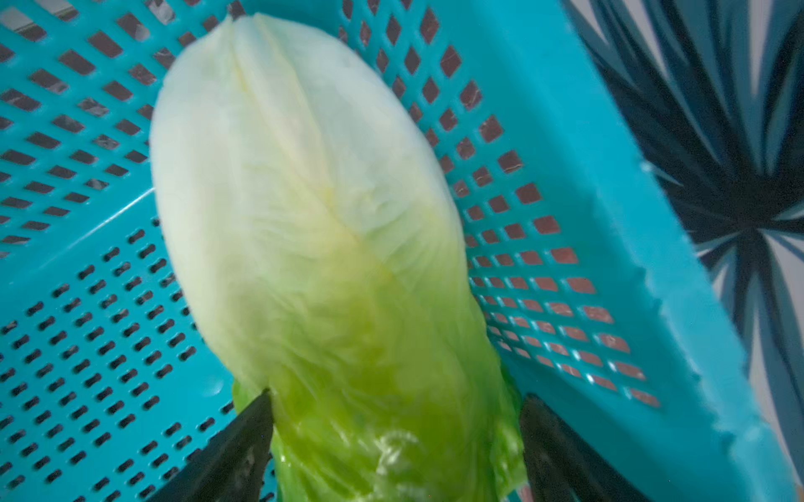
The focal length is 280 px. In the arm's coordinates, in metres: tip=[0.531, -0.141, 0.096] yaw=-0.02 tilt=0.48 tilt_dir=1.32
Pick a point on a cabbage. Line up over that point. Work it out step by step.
Cabbage: pixel (311, 224)
Going straight down, the gripper lands at: (396, 408)
Offset right in the picture ≈ -0.026 m
Offset up in the picture ≈ 0.056 m
Picture right, in the arm's axes = (cos(yaw), sin(yaw)) = (cos(-0.02), sin(-0.02)) = (1.000, -0.020)
Picture up, in the arm's axes = (-sin(yaw), cos(yaw)) = (0.020, 1.000)
Move = offset right * picture right + offset up * picture up = -0.026 * (1.000, -0.020) + 0.056 * (0.020, 1.000) = (-0.025, 0.057) m
Target = tip + move = (0.531, -0.141) + (-0.025, 0.057) = (0.506, -0.084) m
Length of the move = sqrt((-0.025)^2 + 0.057^2) = 0.062 m
Lined up already (within 0.02 m)? 0.062 >= 0.02, so no
